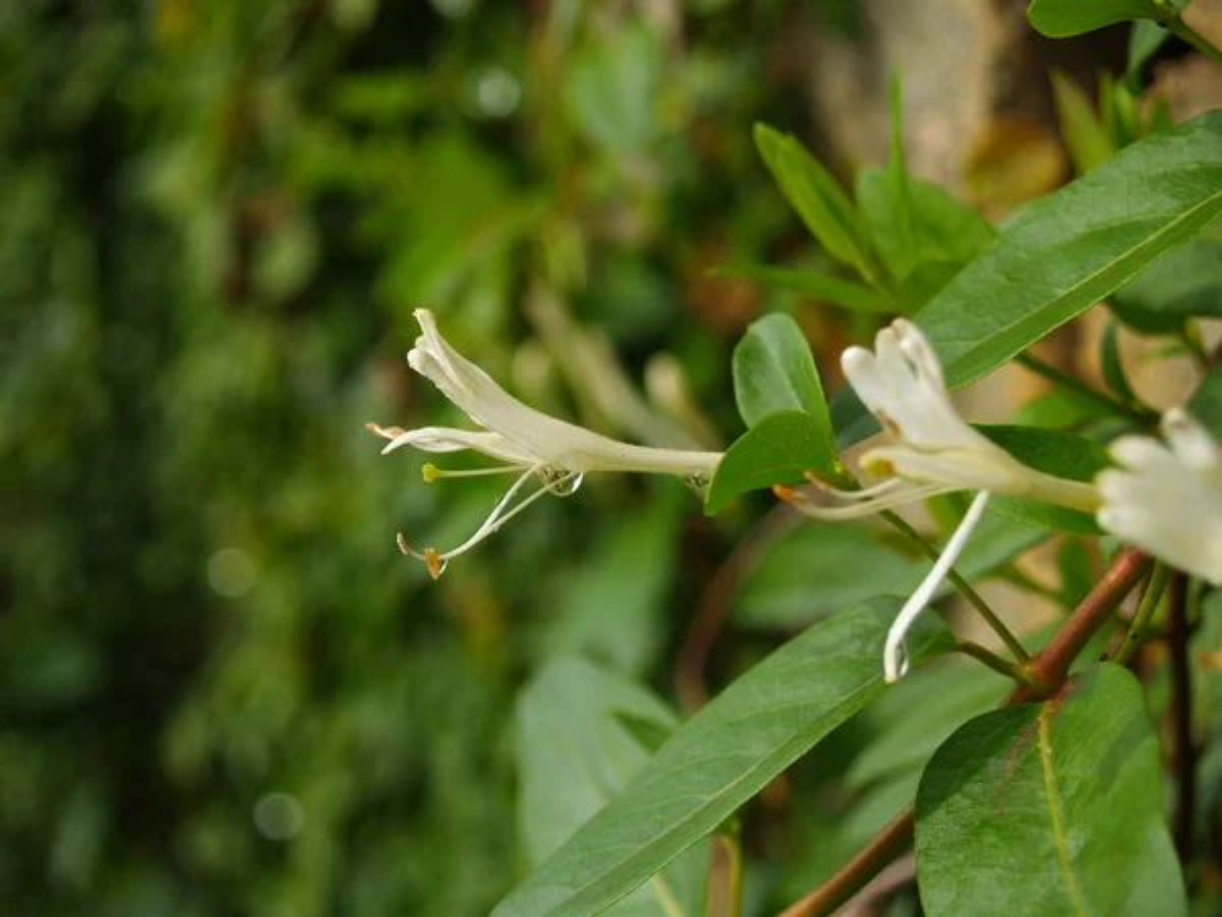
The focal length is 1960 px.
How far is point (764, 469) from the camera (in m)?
0.16
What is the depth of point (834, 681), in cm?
16.4
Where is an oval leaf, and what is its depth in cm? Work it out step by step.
Position in the image: (1076, 247)
Endpoints: (937, 349), (1218, 141)
Span in pixels = √((1218 - 937)² + (349 - 141)²) = 350 px
Actual span ≈ 2.9 cm
Distance from the camera = focal length × actual span / span in pixels = 1960 × 2.9 / 350 = 16.2 cm
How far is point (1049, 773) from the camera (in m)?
0.15
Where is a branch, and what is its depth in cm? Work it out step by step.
Position in the image: (1041, 671)
Endpoints: (813, 915), (1147, 557)
Span in pixels = √((1147 - 813)² + (915 - 557)²) = 490 px
Actual span ≈ 4.0 cm
Distance from the camera = focal length × actual span / span in pixels = 1960 × 4.0 / 490 = 16.0 cm
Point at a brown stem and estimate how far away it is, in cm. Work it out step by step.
Position in the image: (1182, 714)
Endpoints: (1176, 573), (1186, 860)
Span in pixels = √((1186 - 1176)² + (860 - 573)²) = 287 px
Actual span ≈ 2.9 cm
Distance from the camera = focal length × actual span / span in pixels = 1960 × 2.9 / 287 = 19.8 cm
